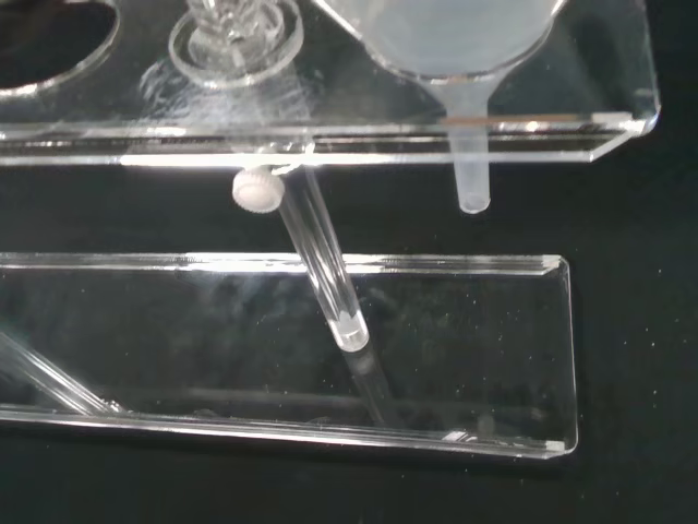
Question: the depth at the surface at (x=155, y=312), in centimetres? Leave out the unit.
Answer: 34.5

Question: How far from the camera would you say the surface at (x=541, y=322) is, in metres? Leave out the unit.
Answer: 0.304

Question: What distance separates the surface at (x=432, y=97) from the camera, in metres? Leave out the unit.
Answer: 0.146

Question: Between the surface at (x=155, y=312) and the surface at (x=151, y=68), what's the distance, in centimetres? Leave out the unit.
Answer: 19.9

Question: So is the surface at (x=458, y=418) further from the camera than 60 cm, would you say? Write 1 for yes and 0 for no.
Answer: 0

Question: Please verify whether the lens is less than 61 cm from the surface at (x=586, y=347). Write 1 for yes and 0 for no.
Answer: 1

